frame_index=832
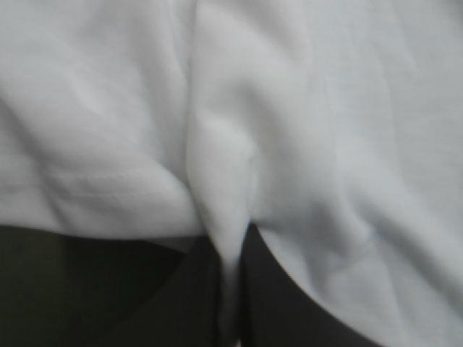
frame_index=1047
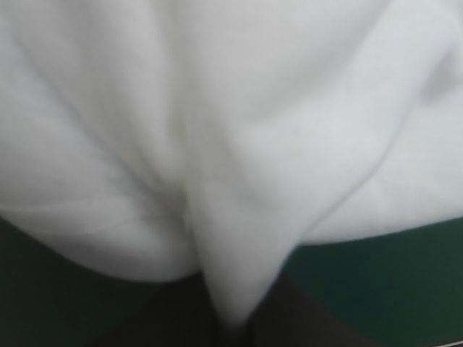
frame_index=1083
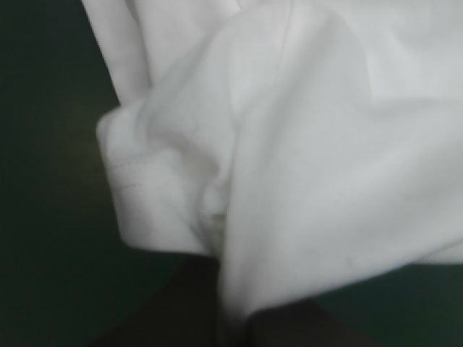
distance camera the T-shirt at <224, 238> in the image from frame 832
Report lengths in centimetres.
Approximately 10.1 centimetres
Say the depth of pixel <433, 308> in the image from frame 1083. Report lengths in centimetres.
Approximately 20.7 centimetres
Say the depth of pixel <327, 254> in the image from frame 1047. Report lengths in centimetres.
Approximately 11.2 centimetres
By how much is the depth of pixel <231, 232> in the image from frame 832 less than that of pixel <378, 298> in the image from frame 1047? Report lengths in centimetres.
2.4 centimetres
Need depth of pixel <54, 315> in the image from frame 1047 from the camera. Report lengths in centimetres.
Approximately 11.3 centimetres
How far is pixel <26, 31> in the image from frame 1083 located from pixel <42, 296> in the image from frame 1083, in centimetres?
Approximately 14.5 centimetres
